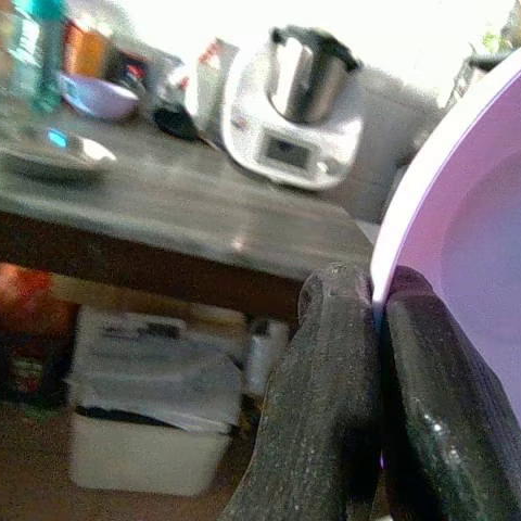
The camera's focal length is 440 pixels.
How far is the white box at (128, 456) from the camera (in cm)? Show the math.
Actual size ~ 28.9 cm
Endpoints: (71, 449), (215, 468)
Size in pixels = sqrt((215 - 71)**2 + (468 - 449)**2) = 145 px
Distance from the camera = focal length * actual size / size in pixels = 440 * 28.9 / 145 = 87.7 cm
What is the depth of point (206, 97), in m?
1.006
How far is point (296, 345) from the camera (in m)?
0.070
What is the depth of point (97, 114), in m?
0.854
